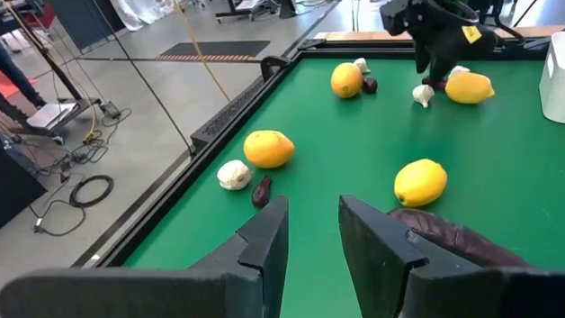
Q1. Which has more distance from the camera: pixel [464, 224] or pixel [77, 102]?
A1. Pixel [77, 102].

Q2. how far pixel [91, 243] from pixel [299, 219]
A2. About 1.65 m.

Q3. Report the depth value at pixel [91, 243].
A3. About 1.58 m.

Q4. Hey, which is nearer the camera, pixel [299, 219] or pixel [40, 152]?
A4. Pixel [299, 219].

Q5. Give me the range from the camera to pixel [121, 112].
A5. About 2.75 m.

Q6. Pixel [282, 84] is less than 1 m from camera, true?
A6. Yep.

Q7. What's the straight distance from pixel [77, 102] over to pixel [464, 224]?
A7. About 3.20 m.

